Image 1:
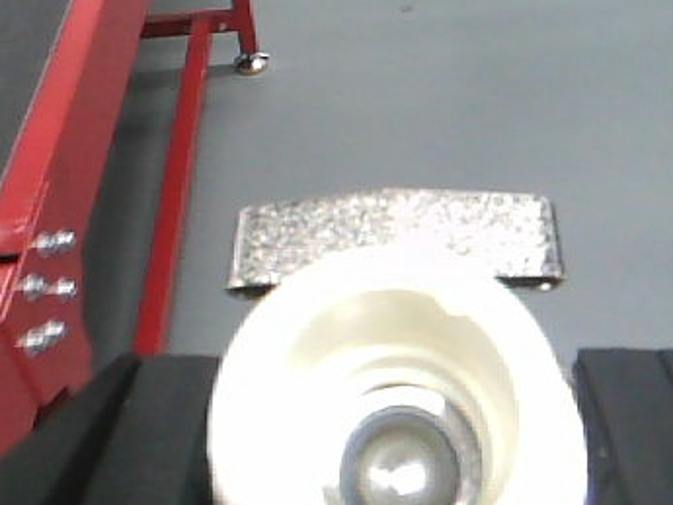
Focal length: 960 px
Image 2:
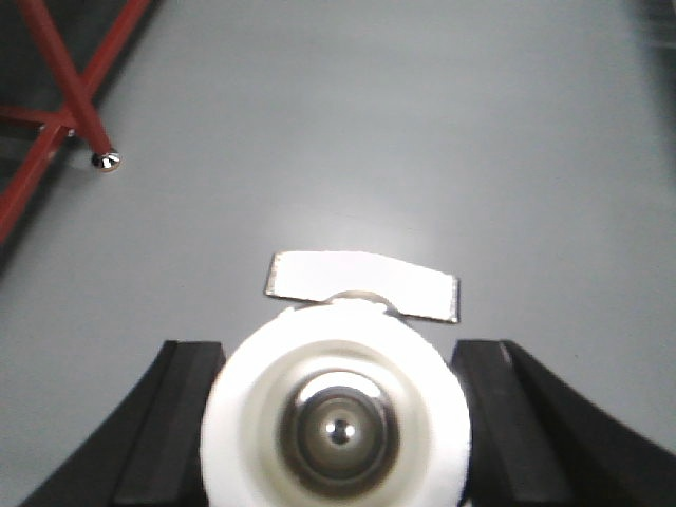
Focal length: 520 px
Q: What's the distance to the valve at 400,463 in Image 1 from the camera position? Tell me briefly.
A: 10.9 cm, roughly.
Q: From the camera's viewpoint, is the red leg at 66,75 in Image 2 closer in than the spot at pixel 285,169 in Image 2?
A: Yes
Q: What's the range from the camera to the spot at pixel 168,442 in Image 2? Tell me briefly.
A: I'd estimate 11.3 cm.
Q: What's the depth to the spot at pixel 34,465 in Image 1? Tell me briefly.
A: Maybe 9.7 cm.
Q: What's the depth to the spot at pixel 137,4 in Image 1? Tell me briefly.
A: Depth: 104.3 cm.
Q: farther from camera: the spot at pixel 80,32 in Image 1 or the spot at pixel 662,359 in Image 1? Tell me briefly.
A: I'd go with the spot at pixel 80,32 in Image 1.
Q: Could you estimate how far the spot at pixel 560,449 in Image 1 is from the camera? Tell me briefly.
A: Close to 10.4 cm.
